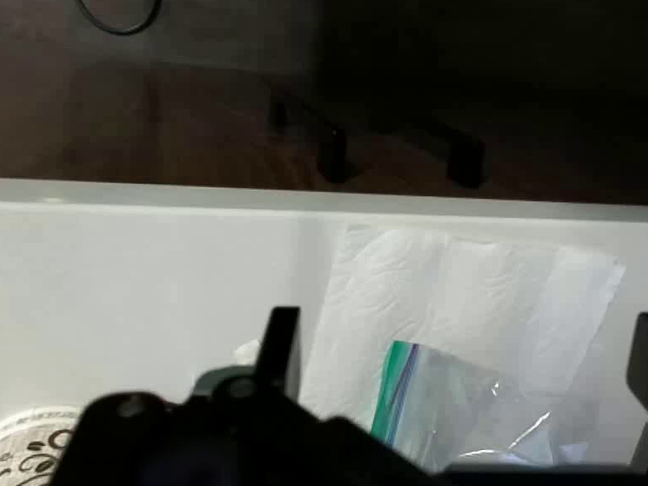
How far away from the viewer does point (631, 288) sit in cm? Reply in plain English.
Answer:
Close to 38 cm.
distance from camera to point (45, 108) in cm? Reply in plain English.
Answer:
Close to 59 cm.
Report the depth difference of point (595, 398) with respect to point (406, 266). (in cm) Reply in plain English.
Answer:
Depth difference is 8 cm.
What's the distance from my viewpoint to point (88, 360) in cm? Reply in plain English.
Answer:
Its depth is about 31 cm.
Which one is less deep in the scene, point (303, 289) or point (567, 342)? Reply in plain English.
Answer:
Point (303, 289), by the look of it.
